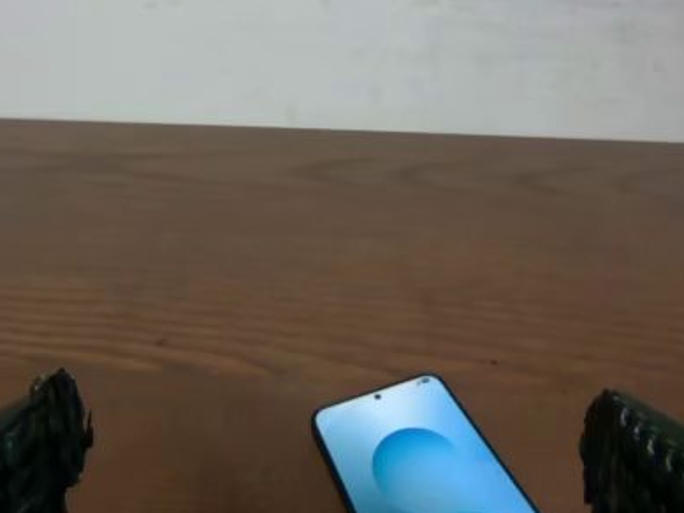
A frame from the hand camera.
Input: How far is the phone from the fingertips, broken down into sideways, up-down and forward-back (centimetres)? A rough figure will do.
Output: 4 cm to the right; 15 cm down; 11 cm forward
